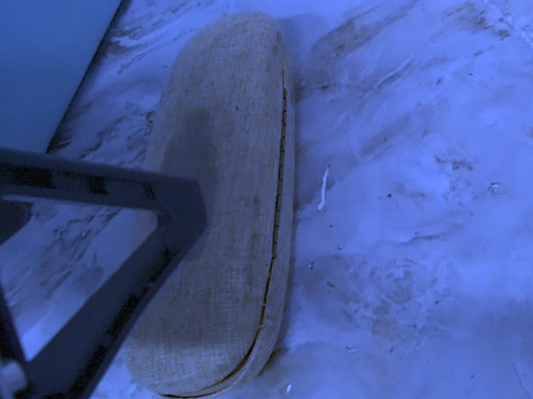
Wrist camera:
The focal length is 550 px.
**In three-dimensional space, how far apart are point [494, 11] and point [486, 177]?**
75 millimetres

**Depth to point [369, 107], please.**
240 millimetres

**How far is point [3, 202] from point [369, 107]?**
150 millimetres

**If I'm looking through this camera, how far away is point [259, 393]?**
212 millimetres

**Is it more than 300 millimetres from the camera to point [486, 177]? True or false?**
false

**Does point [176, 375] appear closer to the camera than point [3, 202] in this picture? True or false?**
false

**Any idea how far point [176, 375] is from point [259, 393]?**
30 millimetres

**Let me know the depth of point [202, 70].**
255 millimetres

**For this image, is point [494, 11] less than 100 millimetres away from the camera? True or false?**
false

